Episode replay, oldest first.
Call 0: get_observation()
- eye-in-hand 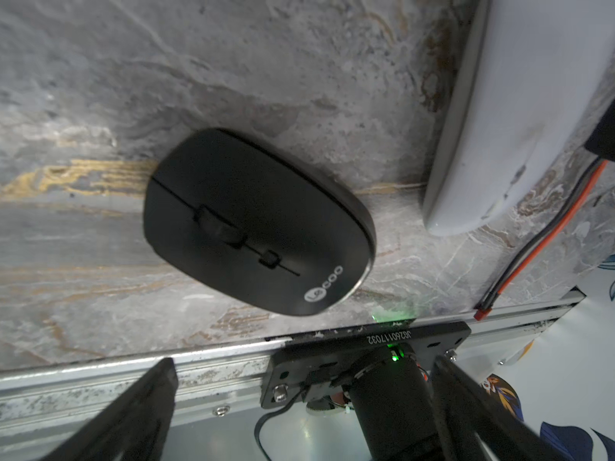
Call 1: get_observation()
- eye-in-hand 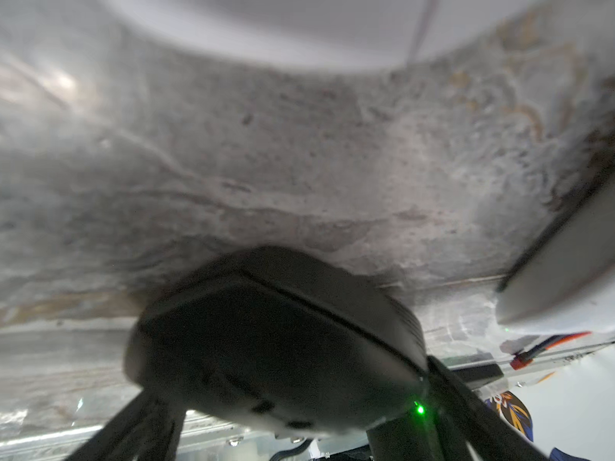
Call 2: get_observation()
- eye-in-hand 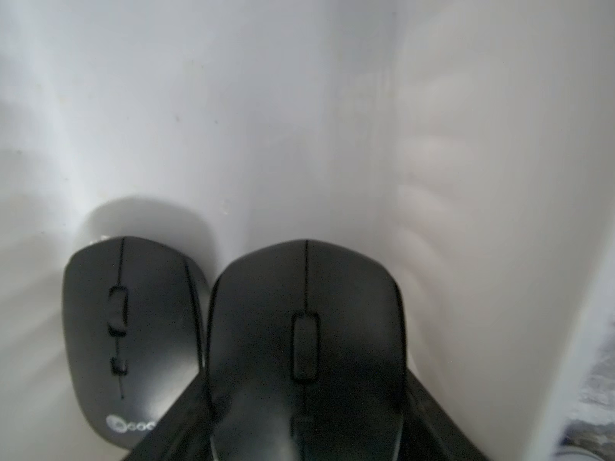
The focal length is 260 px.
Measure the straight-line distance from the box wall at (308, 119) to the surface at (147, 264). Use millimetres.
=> Roughly 85 millimetres
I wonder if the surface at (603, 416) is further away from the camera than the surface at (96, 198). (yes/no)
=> Yes
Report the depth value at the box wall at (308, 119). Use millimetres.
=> Roughly 93 millimetres
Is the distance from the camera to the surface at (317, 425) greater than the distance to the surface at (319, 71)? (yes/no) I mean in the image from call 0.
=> Yes
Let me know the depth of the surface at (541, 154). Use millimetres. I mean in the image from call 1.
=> Roughly 61 millimetres
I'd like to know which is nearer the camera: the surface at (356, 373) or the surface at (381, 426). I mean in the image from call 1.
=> The surface at (356, 373)
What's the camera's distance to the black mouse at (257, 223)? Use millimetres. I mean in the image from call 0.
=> Roughly 89 millimetres
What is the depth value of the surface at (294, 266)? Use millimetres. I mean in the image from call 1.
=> Roughly 61 millimetres
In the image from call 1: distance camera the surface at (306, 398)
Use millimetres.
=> Roughly 64 millimetres
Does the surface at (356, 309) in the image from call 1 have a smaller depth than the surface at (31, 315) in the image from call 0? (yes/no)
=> Yes
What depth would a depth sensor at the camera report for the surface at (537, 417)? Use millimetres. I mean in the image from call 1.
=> Roughly 389 millimetres
